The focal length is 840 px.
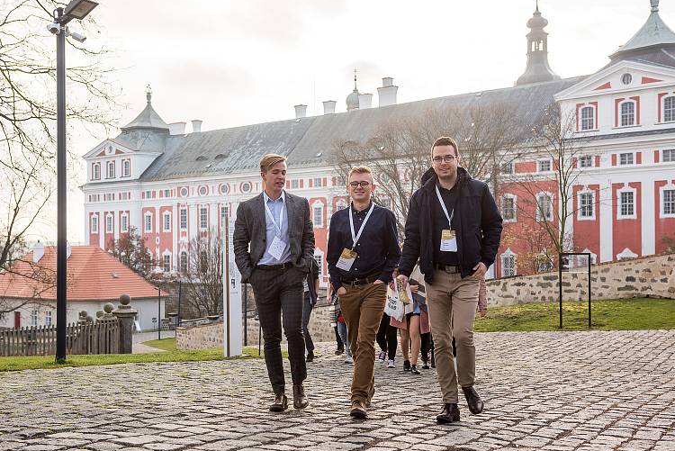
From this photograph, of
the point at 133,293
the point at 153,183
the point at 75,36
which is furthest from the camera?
the point at 153,183

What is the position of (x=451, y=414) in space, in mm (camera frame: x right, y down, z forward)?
(849, 1409, 6231)

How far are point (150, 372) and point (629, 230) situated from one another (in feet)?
135

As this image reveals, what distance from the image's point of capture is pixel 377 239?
267 inches

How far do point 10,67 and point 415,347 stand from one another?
864 cm

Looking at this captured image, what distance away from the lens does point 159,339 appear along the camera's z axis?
4472 cm

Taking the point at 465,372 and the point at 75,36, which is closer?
the point at 465,372

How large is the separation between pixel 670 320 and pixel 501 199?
25783 millimetres

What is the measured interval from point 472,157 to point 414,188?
353 centimetres

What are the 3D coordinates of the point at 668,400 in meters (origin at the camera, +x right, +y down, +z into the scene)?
(3.01, 1.59, 7.59)

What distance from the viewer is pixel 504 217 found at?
46.8m

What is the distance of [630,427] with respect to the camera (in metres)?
6.12

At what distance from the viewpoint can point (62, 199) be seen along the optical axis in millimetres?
11904

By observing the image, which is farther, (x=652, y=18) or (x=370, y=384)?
(x=652, y=18)

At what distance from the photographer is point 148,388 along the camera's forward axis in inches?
331

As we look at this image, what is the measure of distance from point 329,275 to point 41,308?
47044mm

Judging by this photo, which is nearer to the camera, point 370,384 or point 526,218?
point 370,384

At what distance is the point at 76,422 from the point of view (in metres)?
6.25

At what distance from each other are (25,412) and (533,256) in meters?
38.5

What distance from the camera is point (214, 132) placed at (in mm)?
77690

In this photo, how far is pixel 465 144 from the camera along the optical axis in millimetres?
39858

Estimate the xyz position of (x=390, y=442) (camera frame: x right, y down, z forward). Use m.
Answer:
(0.34, 1.41, 5.45)

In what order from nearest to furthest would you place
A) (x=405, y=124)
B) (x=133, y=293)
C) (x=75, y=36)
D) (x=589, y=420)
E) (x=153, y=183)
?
1. (x=589, y=420)
2. (x=75, y=36)
3. (x=405, y=124)
4. (x=133, y=293)
5. (x=153, y=183)
